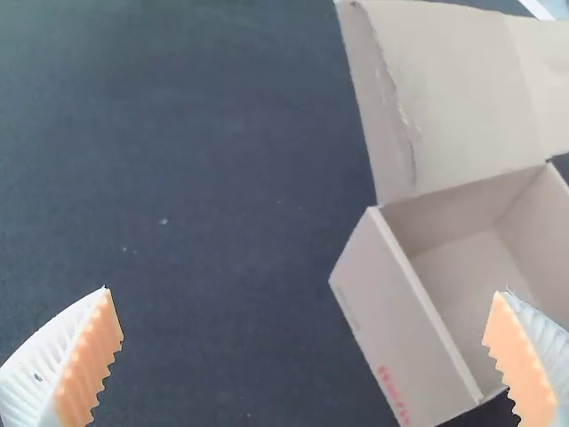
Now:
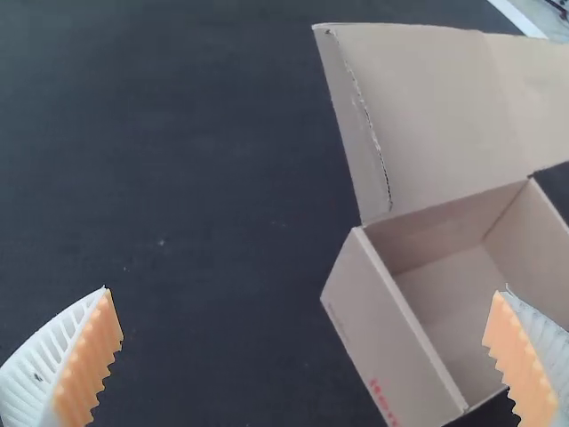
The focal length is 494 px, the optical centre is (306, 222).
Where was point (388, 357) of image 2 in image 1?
[401, 343]
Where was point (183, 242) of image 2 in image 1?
[189, 218]
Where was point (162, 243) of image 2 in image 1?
[166, 218]
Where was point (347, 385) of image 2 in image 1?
[356, 371]
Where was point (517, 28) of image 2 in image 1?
[531, 14]
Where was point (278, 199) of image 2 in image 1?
[288, 175]
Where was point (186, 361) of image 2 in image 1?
[189, 343]
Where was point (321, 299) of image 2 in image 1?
[329, 282]
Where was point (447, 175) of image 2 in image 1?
[466, 156]
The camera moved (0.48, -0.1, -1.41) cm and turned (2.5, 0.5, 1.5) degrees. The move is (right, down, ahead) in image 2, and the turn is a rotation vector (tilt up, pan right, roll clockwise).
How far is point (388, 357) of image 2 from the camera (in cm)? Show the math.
Match in image 1: (401, 343)
Lens distortion: too large to triangulate
Depth ~ 28.0 cm
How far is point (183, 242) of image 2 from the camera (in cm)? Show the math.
Match in image 1: (189, 218)
Lens distortion: small
With the camera's turn undone = (189, 218) rotated by (-2.5, -0.5, -1.5) degrees = (185, 243)
Parallax in x = 185 - 183 = 2 px, too small to triangulate
Depth ~ 35.6 cm
